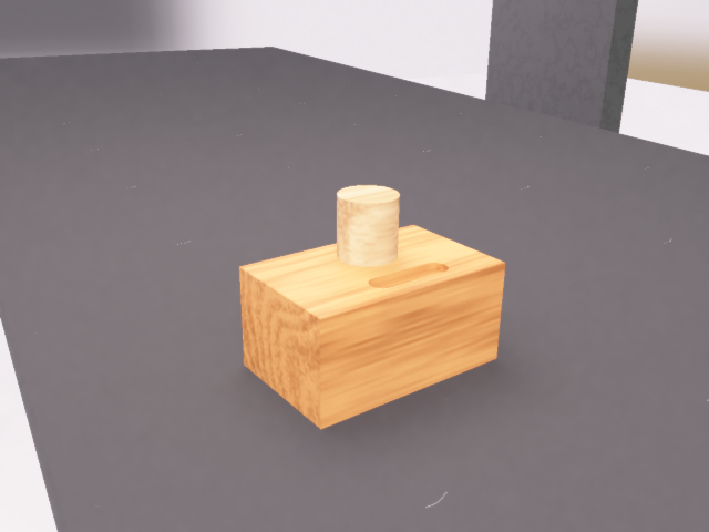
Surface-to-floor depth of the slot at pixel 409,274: 0.5 centimeters
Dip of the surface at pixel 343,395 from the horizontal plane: 90 degrees
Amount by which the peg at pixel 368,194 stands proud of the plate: 3.4 centimeters
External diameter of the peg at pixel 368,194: 3.2 centimeters
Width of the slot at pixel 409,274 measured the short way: 1.4 centimeters
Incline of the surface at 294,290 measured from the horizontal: 0 degrees
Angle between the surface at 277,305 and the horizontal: 90 degrees
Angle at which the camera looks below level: 22 degrees
